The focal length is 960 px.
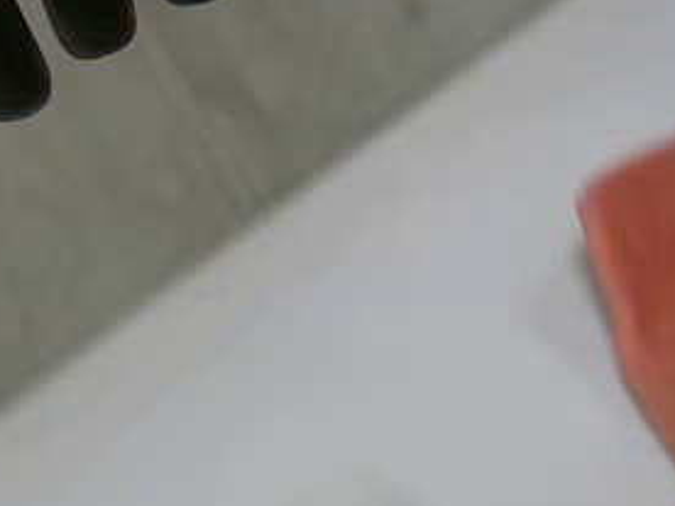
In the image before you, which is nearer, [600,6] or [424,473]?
[424,473]

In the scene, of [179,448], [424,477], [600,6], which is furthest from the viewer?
[600,6]

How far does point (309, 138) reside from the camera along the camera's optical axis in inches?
31.32

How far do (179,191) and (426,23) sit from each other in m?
0.26

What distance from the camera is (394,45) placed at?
81.2 cm

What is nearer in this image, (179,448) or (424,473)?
(424,473)

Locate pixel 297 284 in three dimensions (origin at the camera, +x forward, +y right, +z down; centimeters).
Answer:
(63.5, -2.7, 2.1)

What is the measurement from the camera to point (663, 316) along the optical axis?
0.38 meters

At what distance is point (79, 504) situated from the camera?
21.12 inches

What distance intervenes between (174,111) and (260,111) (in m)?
0.07

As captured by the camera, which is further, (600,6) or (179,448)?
(600,6)

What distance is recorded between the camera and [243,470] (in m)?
0.48

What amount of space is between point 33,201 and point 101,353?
0.12m

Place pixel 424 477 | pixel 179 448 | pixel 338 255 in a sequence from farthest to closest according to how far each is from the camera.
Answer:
pixel 338 255 > pixel 179 448 > pixel 424 477

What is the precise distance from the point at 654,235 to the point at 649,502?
0.412 ft

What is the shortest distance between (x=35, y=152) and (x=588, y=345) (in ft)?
1.50

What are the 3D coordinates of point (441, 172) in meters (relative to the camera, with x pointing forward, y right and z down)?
(0.669, 0.072, -0.056)

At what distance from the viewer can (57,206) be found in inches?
28.47

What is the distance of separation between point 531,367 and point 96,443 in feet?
0.97

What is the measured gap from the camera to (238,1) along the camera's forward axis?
29.59 inches

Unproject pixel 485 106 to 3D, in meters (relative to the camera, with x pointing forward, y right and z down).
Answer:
(0.730, 0.112, -0.111)

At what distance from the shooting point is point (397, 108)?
2.690 ft

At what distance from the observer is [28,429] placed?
2.199 feet
